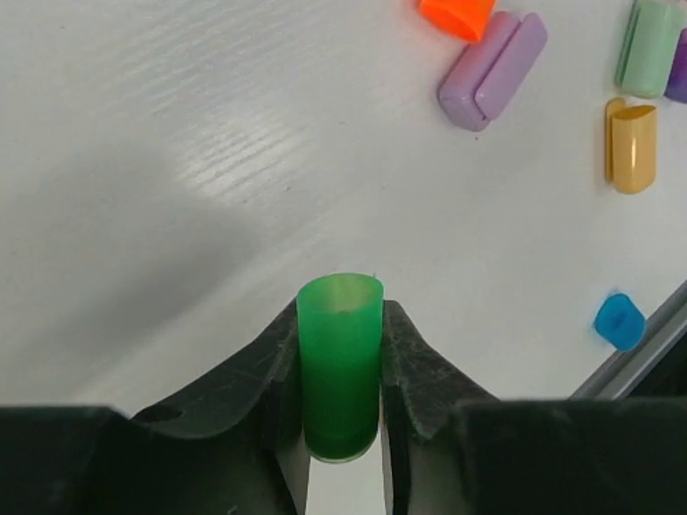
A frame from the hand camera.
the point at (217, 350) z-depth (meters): 0.18
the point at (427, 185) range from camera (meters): 0.21
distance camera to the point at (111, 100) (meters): 0.14
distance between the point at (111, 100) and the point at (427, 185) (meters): 0.11
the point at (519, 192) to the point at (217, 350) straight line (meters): 0.14
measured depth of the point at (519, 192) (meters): 0.24
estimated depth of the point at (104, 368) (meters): 0.16
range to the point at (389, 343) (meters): 0.11
